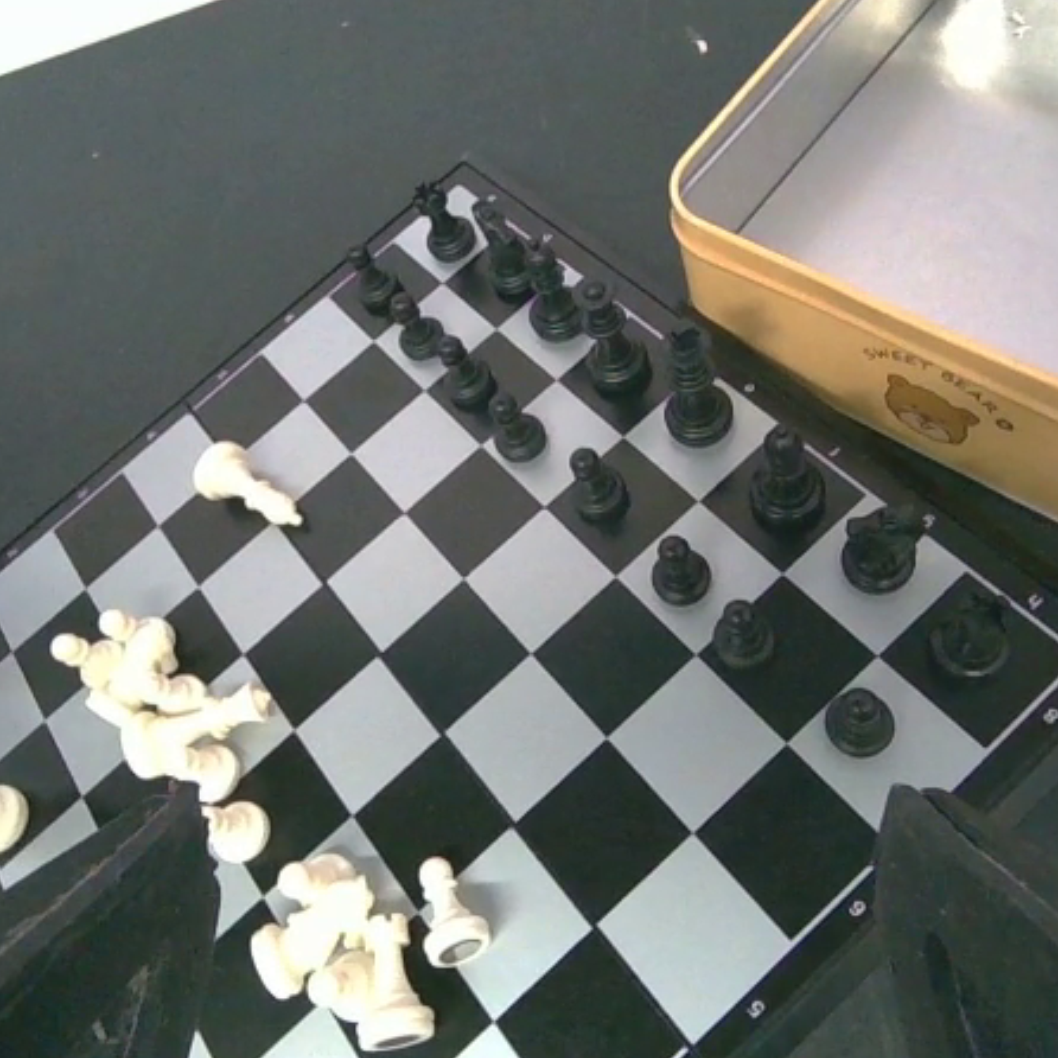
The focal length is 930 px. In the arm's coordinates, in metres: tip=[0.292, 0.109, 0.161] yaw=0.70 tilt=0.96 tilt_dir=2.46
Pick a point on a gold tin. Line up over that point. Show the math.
Gold tin: at (954, 387)
Spot straight below the gripper: (691, 934)
Error right in the image ≈ 0.077 m
Error up in the image ≈ 0.123 m
Image right, in the arm's axes = (cos(yaw), sin(yaw)) = (cos(0.70), sin(0.70)) = (0.765, 0.644)
Image up, in the arm's axes = (-sin(yaw), cos(yaw)) = (-0.644, 0.765)
Move = error right × image right + error up × image up = 0.077 × (0.765, 0.644) + 0.123 × (-0.644, 0.765) = (-0.020, 0.144) m
Goal = tip + move = (0.292, 0.109) + (-0.020, 0.144) = (0.272, 0.253) m
Length of the move = √((-0.020)² + 0.144²) = 0.145 m
Lined up already (within 0.02 m)? 0.145 ≥ 0.02, so no
